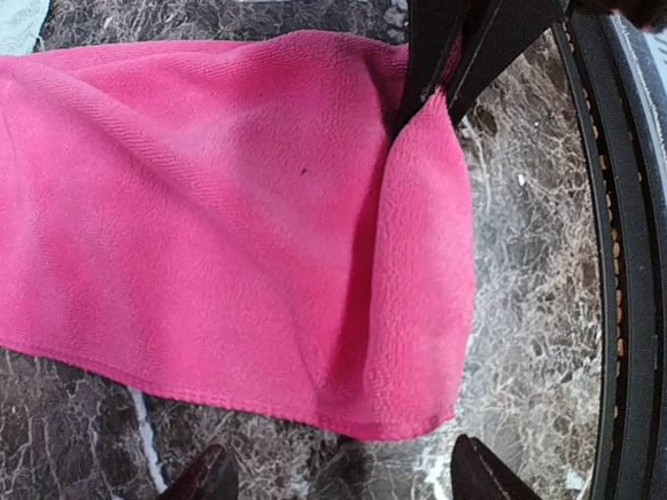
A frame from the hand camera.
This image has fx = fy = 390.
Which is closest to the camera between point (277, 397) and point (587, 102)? point (277, 397)
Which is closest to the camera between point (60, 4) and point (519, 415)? point (519, 415)
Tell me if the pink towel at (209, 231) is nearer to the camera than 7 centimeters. nope
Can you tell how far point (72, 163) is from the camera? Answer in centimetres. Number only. 13.9
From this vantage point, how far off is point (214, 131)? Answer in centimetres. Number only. 14.4
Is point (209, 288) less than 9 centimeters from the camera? nope
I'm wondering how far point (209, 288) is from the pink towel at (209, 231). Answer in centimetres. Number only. 2.1
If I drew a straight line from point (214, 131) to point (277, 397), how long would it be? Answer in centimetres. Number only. 10.3
